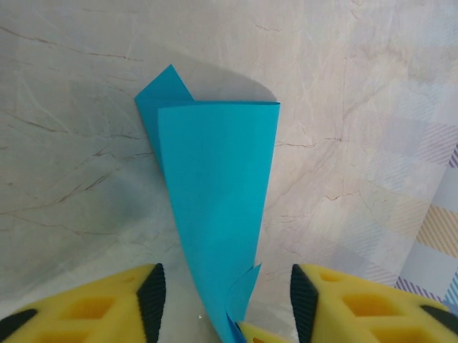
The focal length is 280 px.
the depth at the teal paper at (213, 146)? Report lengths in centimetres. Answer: around 11.8 centimeters
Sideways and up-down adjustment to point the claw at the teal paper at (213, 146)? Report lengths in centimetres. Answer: left: 0.5 centimeters, then up: 3.0 centimeters
